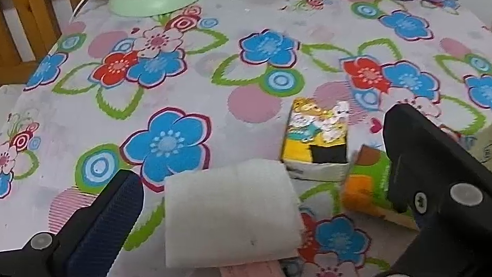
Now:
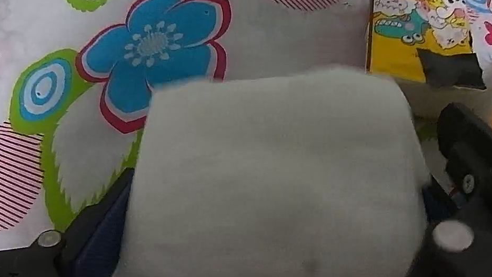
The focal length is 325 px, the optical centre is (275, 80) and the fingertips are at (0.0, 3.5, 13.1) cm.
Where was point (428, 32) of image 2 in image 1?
[318, 134]
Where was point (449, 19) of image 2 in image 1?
[335, 125]
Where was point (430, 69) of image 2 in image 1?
[315, 155]
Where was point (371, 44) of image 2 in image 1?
[284, 144]
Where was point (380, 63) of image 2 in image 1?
[288, 154]
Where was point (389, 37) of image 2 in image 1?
[294, 139]
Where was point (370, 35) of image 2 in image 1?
[285, 139]
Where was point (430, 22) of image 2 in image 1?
[322, 128]
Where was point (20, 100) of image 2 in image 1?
[83, 173]
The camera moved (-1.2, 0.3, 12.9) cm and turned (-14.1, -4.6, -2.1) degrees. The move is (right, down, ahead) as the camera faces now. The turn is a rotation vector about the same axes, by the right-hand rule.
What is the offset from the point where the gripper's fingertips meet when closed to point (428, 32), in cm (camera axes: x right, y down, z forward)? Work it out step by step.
In image 1: (318, 134)
Lens distortion: too large to triangulate
Estimated depth ~ 13.0 cm
Right of the camera ~ 6.7 cm
Down from the camera ~ -2.1 cm
From the fingertips = (right, down, depth) - fingertips = (6.7, -2.1, 13.0) - (0.0, 3.5, 13.1) = (6.7, -5.6, -0.1) cm
Would the fingertips close on that exact spot? no
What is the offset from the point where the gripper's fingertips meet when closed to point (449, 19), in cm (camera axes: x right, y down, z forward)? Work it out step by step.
In image 1: (335, 125)
Lens distortion: too large to triangulate
Estimated depth ~ 13.6 cm
Right of the camera ~ 8.2 cm
Down from the camera ~ -2.9 cm
From the fingertips = (right, down, depth) - fingertips = (8.2, -2.9, 13.6) - (0.0, 3.5, 13.1) = (8.2, -6.4, 0.5) cm
Would the fingertips close on that exact spot? no
